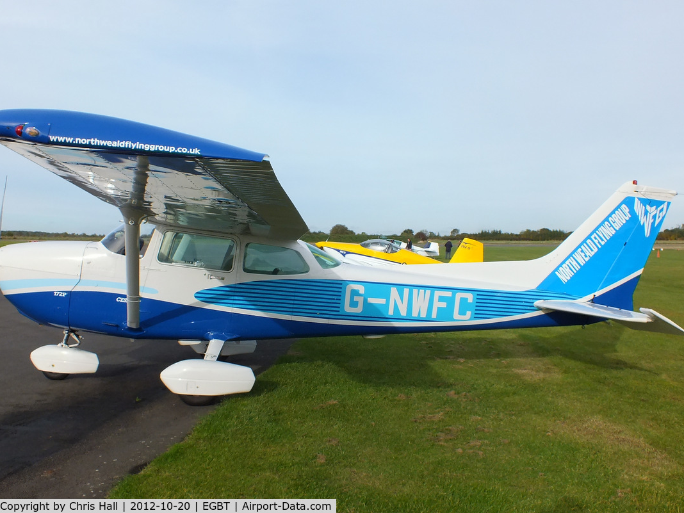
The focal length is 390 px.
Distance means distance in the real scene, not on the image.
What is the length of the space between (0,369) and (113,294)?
206 cm

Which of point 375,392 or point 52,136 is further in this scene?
point 375,392

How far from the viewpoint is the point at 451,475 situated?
10.3 ft

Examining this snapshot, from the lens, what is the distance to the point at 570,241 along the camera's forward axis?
5.66 meters

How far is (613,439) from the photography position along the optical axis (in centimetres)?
387

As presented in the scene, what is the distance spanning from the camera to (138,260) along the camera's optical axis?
157 inches

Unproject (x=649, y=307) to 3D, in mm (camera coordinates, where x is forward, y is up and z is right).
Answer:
(10606, -1330, 8022)

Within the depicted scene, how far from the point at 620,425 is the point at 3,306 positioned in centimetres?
1192

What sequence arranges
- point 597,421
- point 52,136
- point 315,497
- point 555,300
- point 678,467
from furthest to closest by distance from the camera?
1. point 555,300
2. point 597,421
3. point 678,467
4. point 315,497
5. point 52,136

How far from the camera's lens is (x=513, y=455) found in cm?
349

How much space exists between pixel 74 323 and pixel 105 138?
3023mm

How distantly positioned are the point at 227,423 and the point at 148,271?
201cm

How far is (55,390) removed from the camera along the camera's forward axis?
4.30 m

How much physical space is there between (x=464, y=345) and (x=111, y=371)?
564 cm

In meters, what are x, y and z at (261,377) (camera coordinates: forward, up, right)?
(5.01, -1.57, -1.05)

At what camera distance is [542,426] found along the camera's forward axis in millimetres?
4060

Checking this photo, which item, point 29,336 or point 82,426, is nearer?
point 82,426

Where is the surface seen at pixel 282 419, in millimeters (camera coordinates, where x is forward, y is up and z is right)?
(3881, -1626, -604)

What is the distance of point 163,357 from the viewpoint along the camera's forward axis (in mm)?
5654

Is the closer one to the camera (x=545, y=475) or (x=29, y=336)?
(x=545, y=475)

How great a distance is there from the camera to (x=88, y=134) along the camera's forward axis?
235 cm

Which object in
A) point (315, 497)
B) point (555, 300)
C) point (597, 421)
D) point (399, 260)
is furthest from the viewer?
point (399, 260)

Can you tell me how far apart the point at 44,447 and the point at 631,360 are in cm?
772
